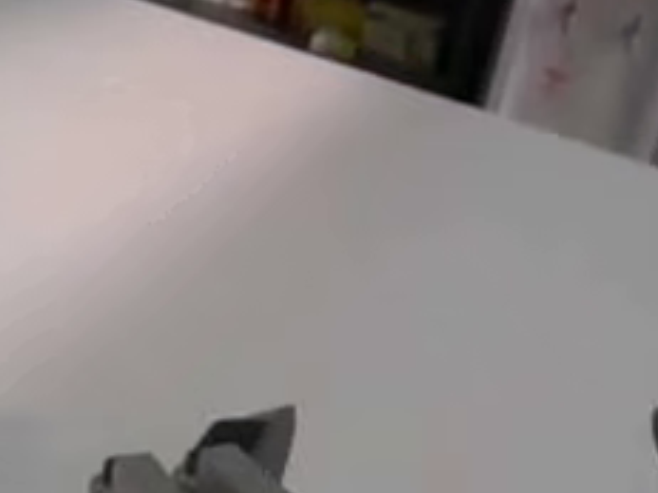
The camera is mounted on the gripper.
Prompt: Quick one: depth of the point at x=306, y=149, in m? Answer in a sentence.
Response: The camera is separated from the point at x=306, y=149 by 0.534 m.

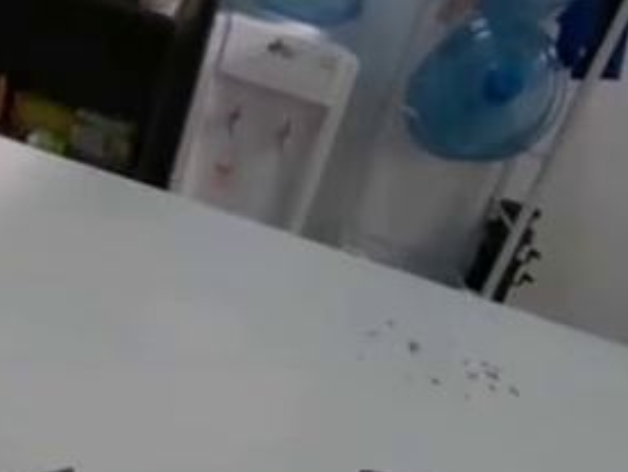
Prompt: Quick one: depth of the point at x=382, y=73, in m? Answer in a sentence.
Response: The camera is separated from the point at x=382, y=73 by 1.891 m.

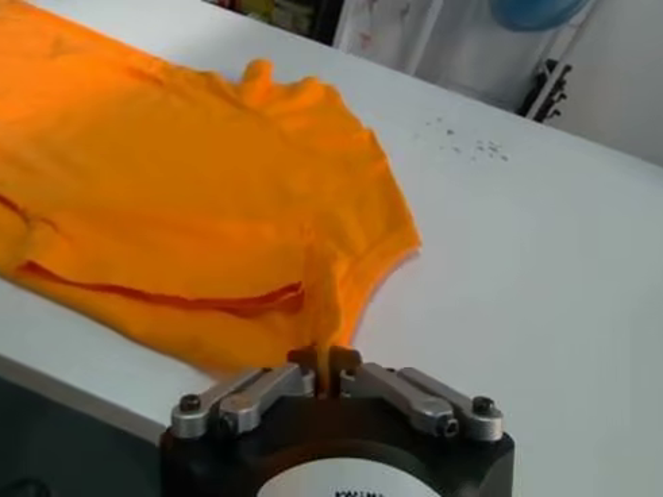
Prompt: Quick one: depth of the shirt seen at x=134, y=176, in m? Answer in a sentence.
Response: The camera is separated from the shirt seen at x=134, y=176 by 0.316 m.

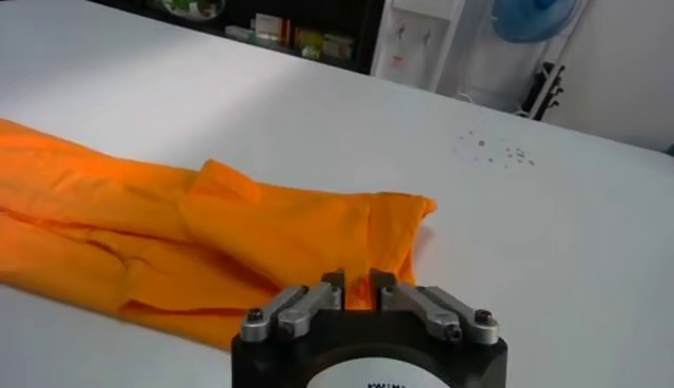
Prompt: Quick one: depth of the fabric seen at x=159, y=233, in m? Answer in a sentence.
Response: The camera is separated from the fabric seen at x=159, y=233 by 0.265 m.

